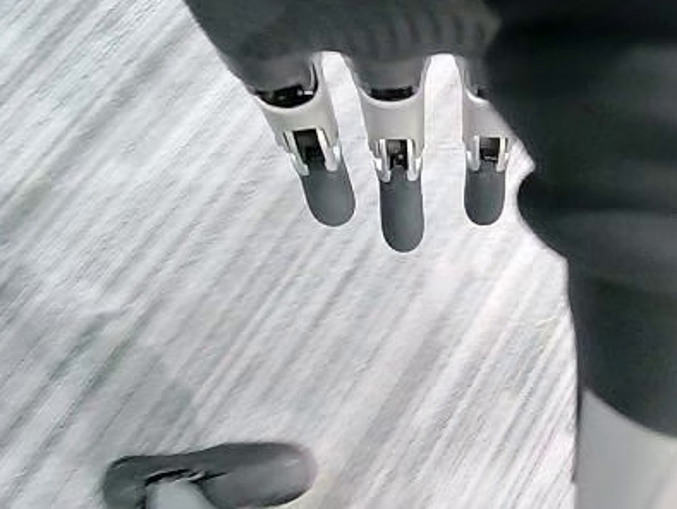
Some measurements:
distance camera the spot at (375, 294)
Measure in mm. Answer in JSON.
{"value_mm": 578}
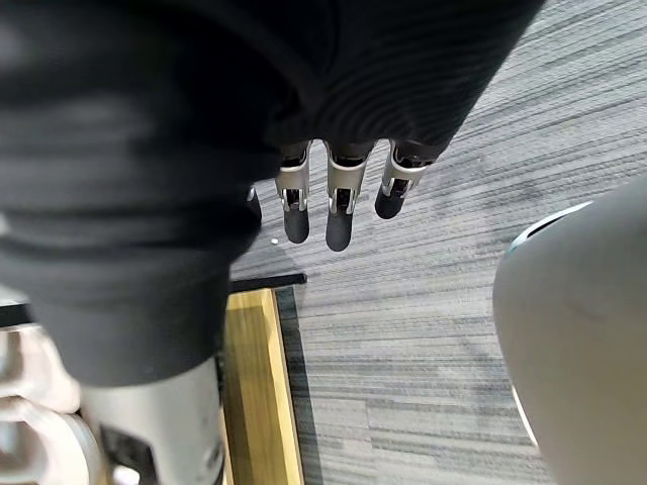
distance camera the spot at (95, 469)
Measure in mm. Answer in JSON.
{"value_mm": 289}
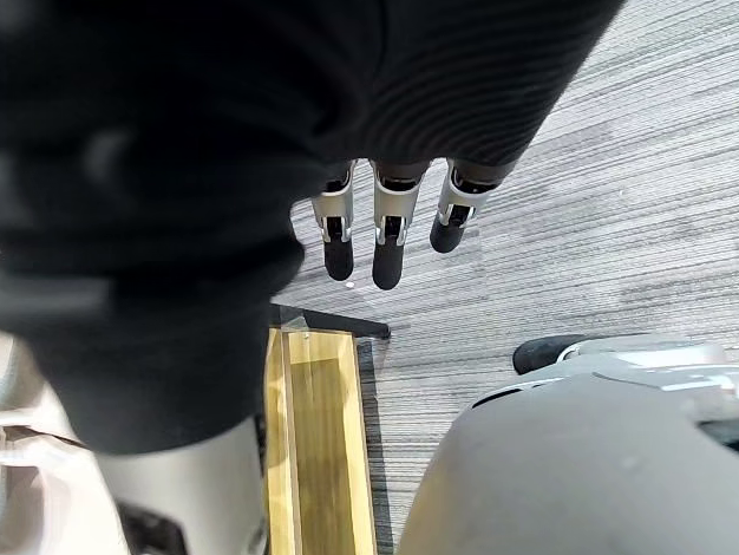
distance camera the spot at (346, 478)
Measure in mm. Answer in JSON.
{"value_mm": 513}
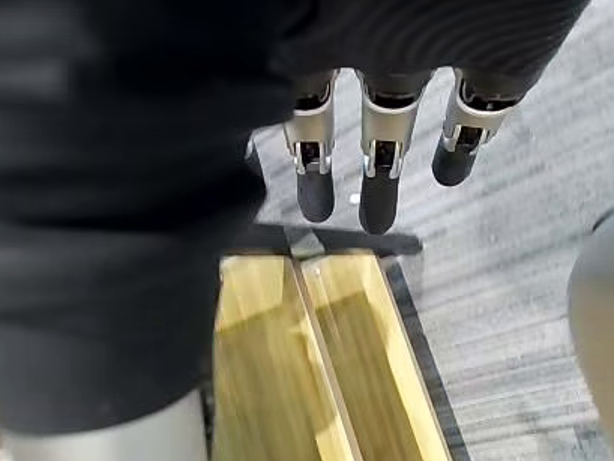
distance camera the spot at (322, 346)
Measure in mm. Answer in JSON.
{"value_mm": 388}
